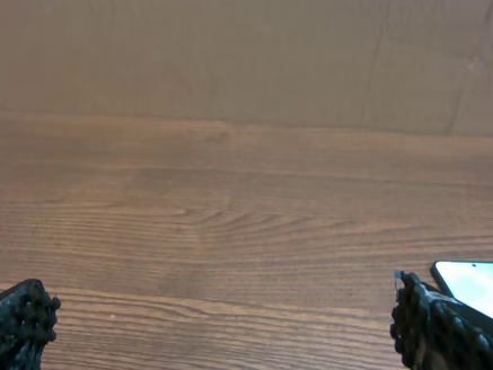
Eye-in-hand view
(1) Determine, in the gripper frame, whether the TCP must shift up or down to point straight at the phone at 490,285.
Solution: down
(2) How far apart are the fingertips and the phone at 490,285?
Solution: 32.3 centimetres
